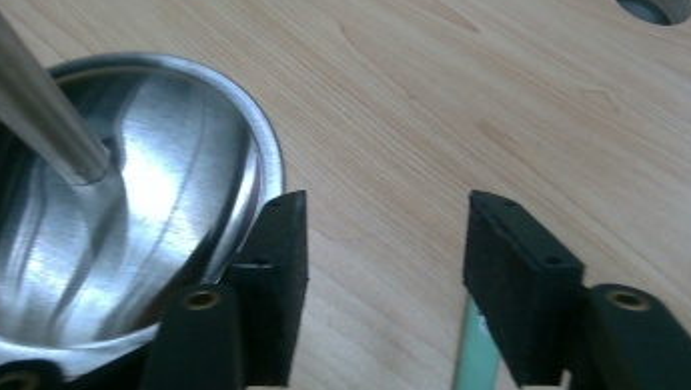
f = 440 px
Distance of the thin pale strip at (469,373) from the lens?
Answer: 16.0 cm
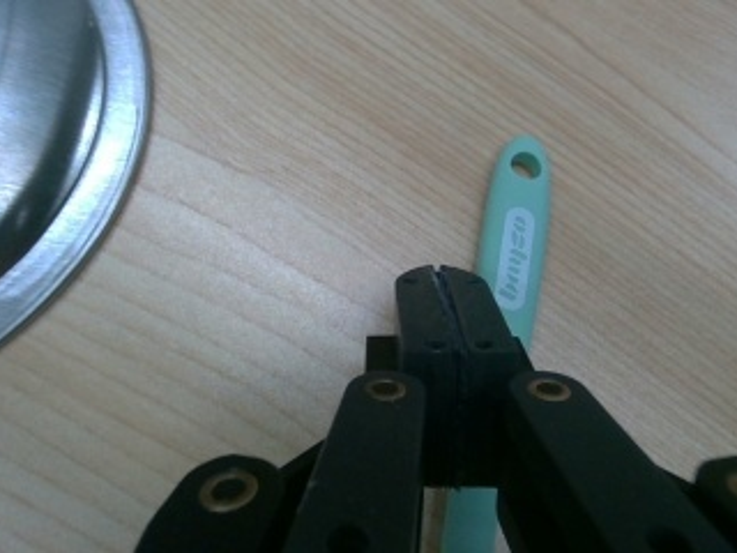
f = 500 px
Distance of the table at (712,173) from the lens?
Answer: 12.9 cm
